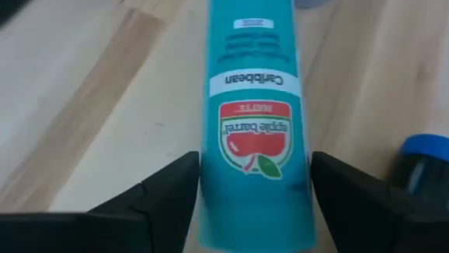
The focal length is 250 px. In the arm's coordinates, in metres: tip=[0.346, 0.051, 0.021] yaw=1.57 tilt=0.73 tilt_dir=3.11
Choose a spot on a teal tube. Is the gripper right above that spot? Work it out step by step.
Teal tube: at (257, 219)
Going straight down, the gripper lands at: (260, 159)
Offset right in the picture: about -0.003 m
Offset up in the picture: about -0.024 m
Picture right, in the arm's axes = (cos(yaw), sin(yaw)) = (cos(1.57), sin(1.57)) = (0.001, 1.000)
Picture up, in the arm's axes = (-sin(yaw), cos(yaw)) = (-1.000, 0.001)
Move = offset right * picture right + offset up * picture up = -0.003 * (0.001, 1.000) + (-0.024) * (-1.000, 0.001) = (0.024, -0.003) m
New position = tip + move = (0.346, 0.051) + (0.024, -0.003) = (0.370, 0.048) m
Length of the move = sqrt(0.024^2 + (-0.003)^2) = 0.024 m
Lined up (within 0.02 m)? 0.024 >= 0.02, so no
